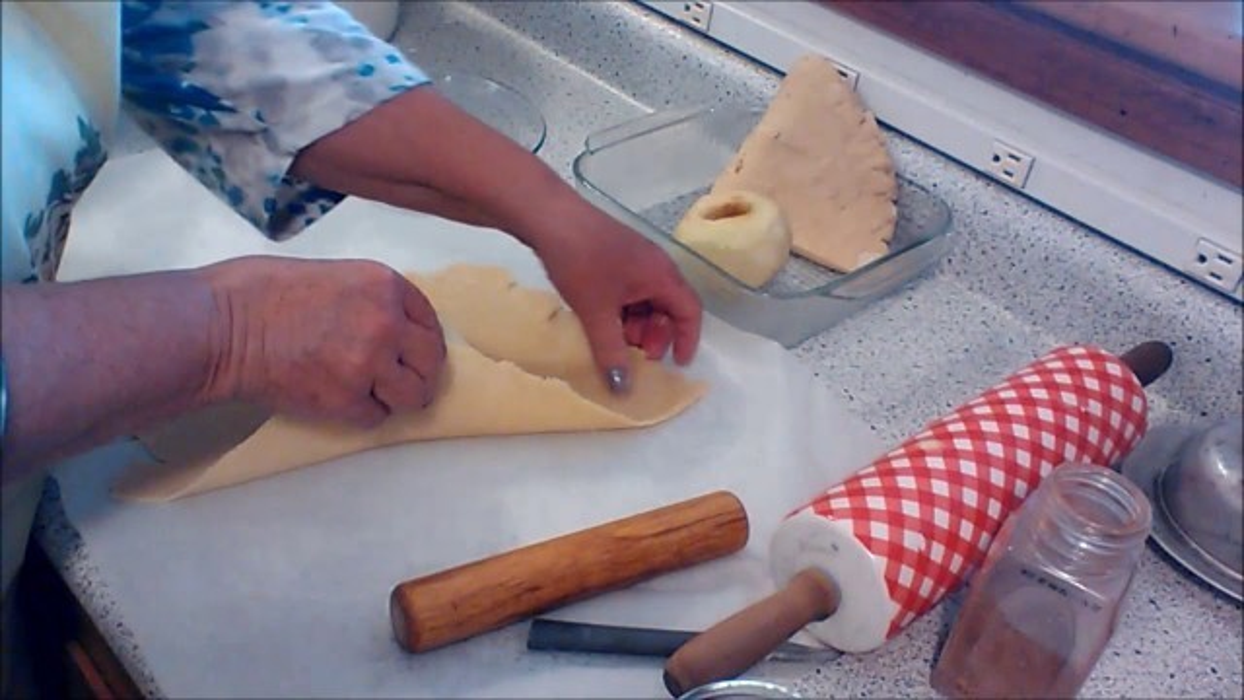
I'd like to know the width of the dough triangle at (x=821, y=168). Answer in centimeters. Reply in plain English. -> Side to side, the width of the dough triangle at (x=821, y=168) is about 13.1 centimeters.
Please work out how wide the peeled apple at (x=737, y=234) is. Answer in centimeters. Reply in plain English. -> Measured across, the peeled apple at (x=737, y=234) comes to 6.8 centimeters.
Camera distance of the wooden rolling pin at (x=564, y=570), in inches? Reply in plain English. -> The wooden rolling pin at (x=564, y=570) has a depth from the camera of 36.5 inches.
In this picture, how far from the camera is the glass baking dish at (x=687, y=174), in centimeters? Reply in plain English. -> The glass baking dish at (x=687, y=174) lies at roughly 124.7 centimeters from the camera.
